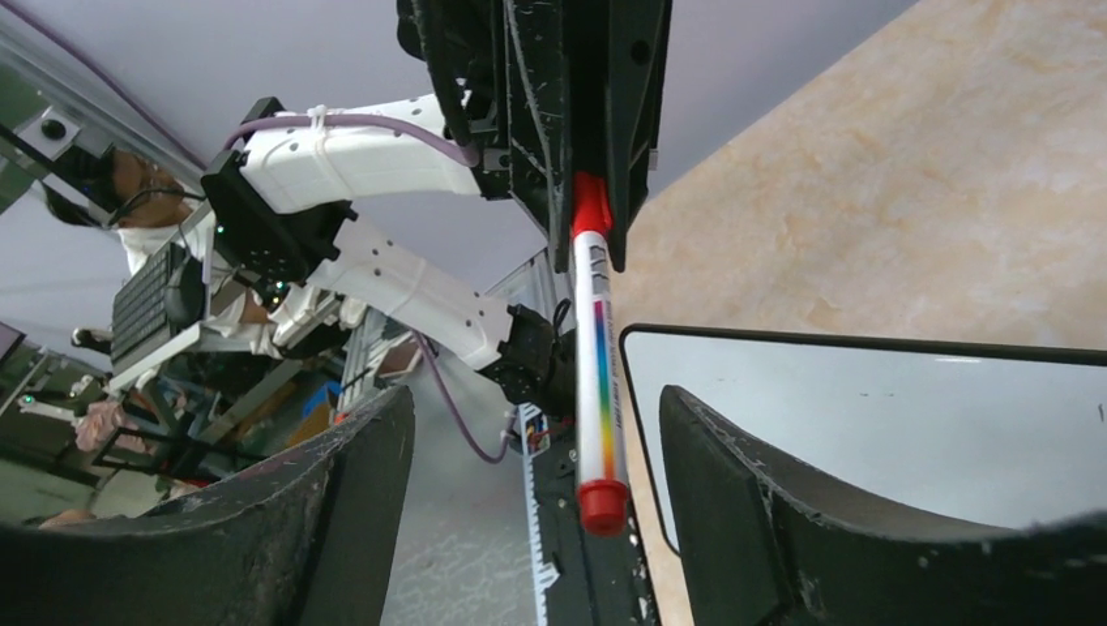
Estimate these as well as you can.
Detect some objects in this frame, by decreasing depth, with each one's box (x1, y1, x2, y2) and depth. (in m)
1. black keyboard: [111, 245, 189, 372]; 0.833 m
2. whiteboard: [620, 325, 1107, 552]; 0.256 m

